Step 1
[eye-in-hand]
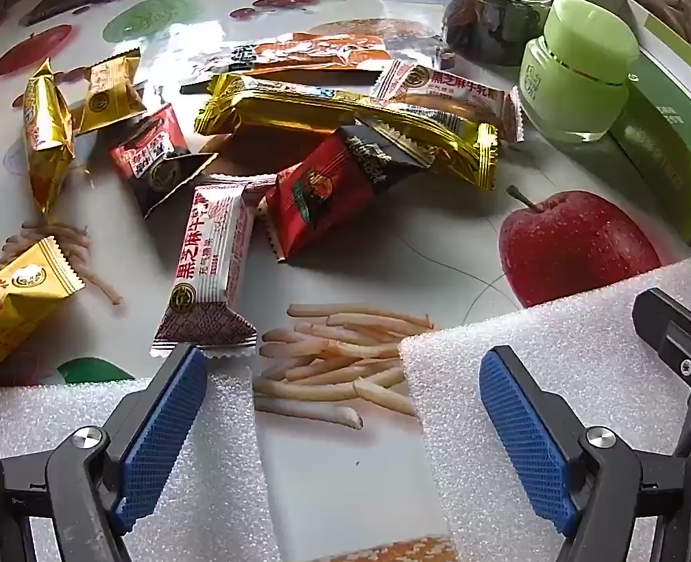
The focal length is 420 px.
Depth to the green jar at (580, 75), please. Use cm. 15.6
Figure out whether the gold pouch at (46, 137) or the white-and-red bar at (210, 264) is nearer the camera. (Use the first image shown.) white-and-red bar
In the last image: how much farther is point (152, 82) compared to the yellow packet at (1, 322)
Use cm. 9.6
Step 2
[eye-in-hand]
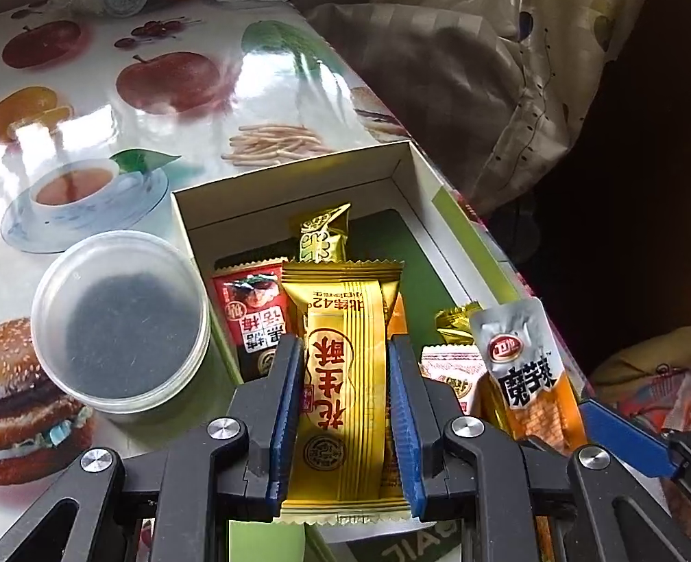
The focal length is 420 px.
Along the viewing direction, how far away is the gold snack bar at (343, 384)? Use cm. 11.5
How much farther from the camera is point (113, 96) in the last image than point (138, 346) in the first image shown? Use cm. 12.5
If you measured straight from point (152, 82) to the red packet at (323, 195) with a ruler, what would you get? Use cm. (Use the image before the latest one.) 15.0
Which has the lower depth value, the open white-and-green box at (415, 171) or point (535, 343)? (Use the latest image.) point (535, 343)
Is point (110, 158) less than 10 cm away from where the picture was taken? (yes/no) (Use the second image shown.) No
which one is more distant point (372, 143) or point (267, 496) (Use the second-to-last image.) point (372, 143)
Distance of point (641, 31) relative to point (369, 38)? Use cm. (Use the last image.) 50.4
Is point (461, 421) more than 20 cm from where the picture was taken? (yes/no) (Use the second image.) No
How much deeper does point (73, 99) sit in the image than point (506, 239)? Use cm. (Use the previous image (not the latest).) 4.8
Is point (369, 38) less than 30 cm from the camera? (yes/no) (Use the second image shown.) No
